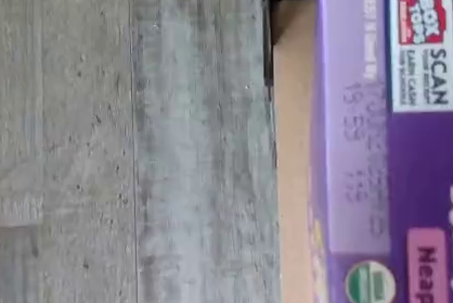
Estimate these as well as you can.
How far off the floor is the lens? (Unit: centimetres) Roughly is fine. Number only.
41

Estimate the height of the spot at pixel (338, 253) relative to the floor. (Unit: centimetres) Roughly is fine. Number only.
27

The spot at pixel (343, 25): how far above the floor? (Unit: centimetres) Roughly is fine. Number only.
27

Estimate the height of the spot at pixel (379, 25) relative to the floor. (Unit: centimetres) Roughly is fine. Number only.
27

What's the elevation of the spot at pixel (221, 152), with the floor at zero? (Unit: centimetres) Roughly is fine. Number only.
0

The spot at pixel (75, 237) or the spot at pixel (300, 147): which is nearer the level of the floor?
spot at pixel (75, 237)

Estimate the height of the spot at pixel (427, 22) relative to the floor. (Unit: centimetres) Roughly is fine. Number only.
28

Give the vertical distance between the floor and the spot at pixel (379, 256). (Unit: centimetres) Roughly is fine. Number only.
27

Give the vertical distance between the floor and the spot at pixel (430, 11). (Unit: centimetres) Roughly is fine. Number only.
28

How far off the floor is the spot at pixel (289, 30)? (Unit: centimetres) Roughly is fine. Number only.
7

